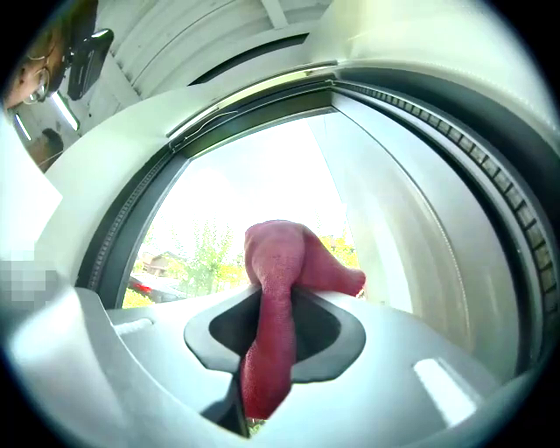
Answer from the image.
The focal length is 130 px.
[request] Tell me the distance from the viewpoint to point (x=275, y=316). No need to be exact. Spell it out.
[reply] Eight centimetres.
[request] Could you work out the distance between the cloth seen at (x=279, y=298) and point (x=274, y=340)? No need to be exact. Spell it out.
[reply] Three centimetres.
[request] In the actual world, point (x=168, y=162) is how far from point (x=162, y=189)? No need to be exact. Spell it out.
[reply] Thirteen centimetres.
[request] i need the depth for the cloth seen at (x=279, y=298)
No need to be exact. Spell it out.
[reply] Nine centimetres.
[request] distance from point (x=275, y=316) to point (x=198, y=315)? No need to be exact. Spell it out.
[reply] Five centimetres.
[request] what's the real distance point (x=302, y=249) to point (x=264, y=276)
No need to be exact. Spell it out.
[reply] Four centimetres.
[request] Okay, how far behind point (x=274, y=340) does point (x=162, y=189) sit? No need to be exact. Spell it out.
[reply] Thirty-two centimetres.
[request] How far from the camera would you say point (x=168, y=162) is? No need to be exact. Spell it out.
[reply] Forty-three centimetres.
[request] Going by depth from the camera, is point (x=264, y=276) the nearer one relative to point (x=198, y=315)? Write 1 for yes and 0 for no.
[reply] 0
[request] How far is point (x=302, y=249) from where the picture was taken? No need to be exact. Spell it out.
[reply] Eleven centimetres.
